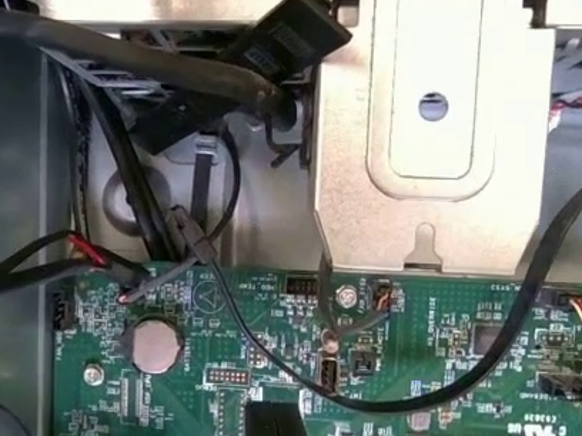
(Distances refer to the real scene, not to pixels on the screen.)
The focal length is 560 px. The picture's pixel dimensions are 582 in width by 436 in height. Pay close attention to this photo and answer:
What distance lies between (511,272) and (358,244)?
3.3 centimetres

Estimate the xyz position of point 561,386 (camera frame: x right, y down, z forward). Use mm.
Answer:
(93, 59, 200)

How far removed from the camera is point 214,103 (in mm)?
165

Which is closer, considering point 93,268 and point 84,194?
point 93,268

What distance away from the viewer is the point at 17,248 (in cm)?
18.2

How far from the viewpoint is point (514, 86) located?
127 millimetres

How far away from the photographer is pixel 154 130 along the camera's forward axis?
19.8 centimetres

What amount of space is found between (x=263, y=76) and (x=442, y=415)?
143 mm

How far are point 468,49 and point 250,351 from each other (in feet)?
0.425

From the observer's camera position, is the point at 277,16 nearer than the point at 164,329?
Yes

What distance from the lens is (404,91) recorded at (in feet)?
0.415

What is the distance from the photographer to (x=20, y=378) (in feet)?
0.610

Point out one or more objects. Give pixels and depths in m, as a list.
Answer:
- metal bracket (430, 103): 0.127 m
- motherboard (445, 344): 0.209 m

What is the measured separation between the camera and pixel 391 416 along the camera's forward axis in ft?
0.682

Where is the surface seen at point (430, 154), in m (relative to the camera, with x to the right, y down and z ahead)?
(0.030, -0.013, 0.126)

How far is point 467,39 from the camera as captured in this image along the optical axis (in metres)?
0.127

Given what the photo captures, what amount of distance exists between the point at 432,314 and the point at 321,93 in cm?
11.3

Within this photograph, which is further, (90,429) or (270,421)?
(90,429)
